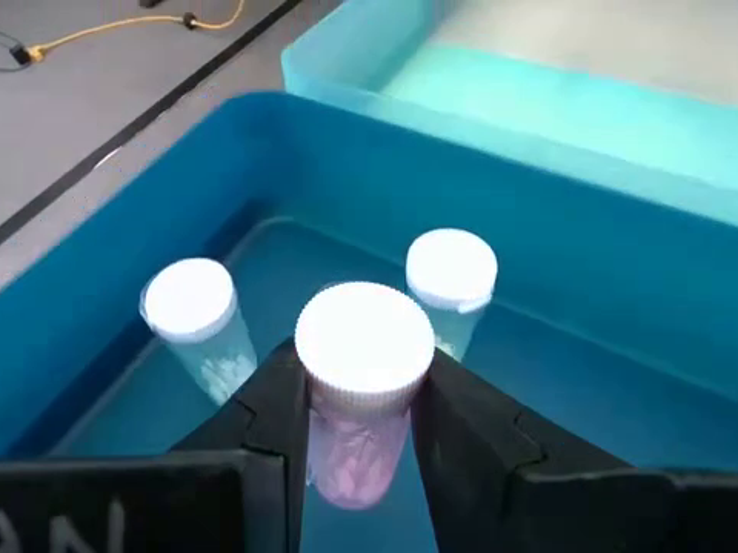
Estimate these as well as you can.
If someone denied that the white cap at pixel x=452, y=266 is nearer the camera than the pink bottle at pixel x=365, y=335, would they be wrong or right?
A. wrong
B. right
B. right
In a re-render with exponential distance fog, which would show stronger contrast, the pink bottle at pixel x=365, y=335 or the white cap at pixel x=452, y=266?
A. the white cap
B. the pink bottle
B. the pink bottle
